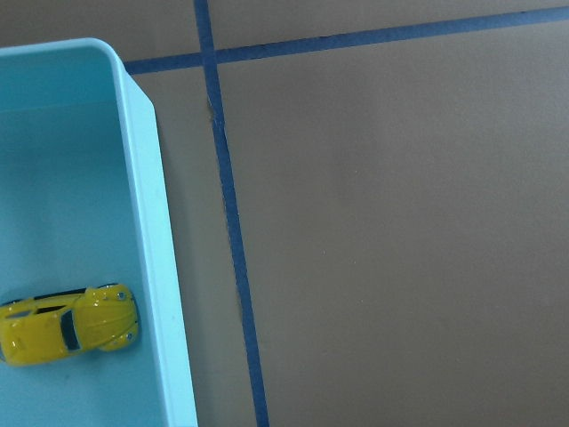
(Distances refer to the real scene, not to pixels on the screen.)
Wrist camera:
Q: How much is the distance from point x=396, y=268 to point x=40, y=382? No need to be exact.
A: Somewhere around 30 cm.
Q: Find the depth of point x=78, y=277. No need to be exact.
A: Its depth is about 32 cm.
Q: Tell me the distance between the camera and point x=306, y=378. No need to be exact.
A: I'd estimate 34 cm.
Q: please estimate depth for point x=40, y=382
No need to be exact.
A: Point x=40, y=382 sits about 32 cm away.
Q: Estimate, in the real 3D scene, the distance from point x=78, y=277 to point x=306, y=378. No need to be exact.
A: I get 20 cm.
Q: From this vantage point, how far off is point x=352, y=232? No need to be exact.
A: It's roughly 33 cm from the lens.
